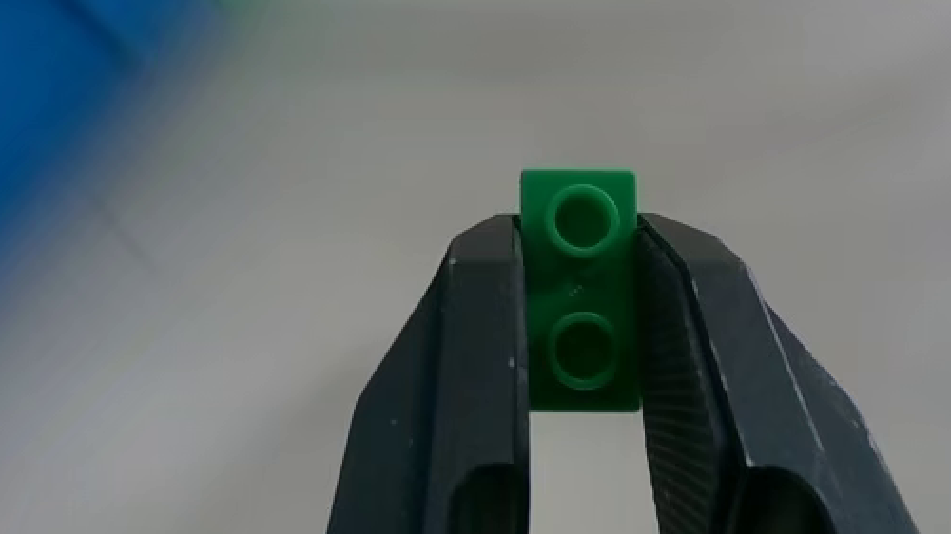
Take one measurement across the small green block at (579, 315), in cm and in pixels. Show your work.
Real size ≈ 2.9 cm
Endpoints: (577, 171), (582, 412)
Size in pixels = √((582 − 577)² + (412 − 171)²) = 241 px
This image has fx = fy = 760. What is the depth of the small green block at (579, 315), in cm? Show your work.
Distance = focal length × real size ÷ size in pixels = 760 × 2.9 ÷ 241 = 9.1 cm
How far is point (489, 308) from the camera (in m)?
0.071
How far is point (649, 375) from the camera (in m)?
0.083
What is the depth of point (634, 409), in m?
0.087
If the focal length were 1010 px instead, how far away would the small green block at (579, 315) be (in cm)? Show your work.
Distance = focal length × real size ÷ size in pixels = 1010 × 2.9 ÷ 241 = 12.2 cm
